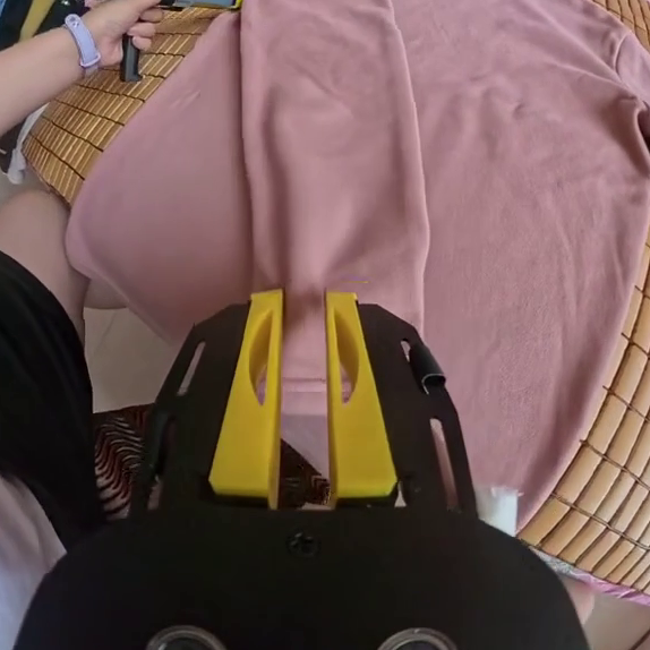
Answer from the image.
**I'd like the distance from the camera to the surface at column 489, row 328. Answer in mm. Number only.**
189

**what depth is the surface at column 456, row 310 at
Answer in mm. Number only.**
194

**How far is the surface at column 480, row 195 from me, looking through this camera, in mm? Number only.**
199

